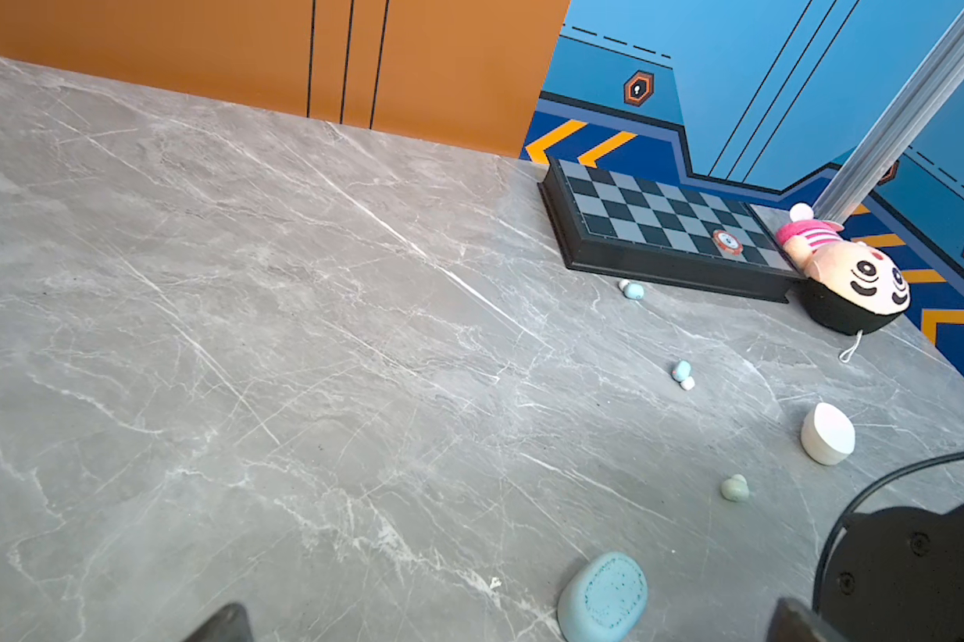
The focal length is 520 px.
Judging from the image, the pale blue case at 601,600 is about two inches long.
Looking through the camera, the pale blue case at 601,600 is about twelve inches away.
